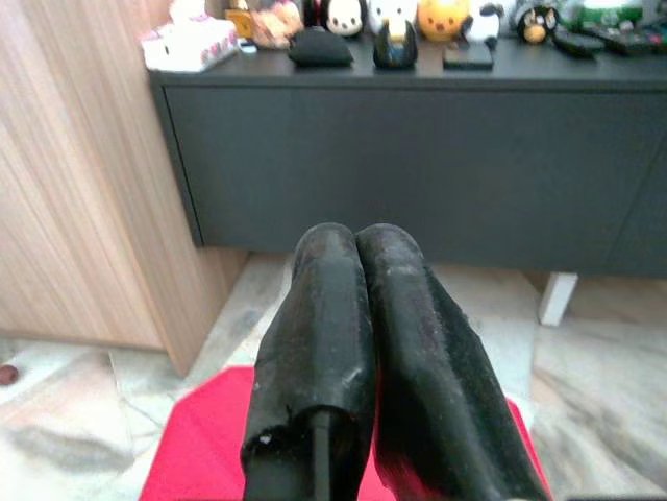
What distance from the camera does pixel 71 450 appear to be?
0.739 meters

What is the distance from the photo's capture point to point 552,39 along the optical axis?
75.9cm

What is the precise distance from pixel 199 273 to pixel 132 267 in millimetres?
202

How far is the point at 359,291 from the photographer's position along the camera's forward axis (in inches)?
2.56

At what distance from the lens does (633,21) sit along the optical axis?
0.804 metres

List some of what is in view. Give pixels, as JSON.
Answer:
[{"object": "low black cabinet", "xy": [418, 157]}]

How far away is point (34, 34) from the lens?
0.480 meters

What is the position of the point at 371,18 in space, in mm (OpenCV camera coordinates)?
(85, -455, 838)

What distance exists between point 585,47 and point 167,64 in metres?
0.667

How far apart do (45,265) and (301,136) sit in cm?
49.8

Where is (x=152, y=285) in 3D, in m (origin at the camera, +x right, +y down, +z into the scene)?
(-0.307, 0.073, 0.719)

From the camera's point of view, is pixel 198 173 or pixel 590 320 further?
pixel 590 320

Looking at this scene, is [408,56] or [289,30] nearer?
[408,56]

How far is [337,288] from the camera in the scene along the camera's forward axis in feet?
0.209

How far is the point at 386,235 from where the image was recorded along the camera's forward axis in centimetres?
8.5

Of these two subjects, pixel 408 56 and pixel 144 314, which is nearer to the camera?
pixel 408 56

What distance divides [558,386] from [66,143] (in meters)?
0.941

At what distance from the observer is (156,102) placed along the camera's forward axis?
0.682m
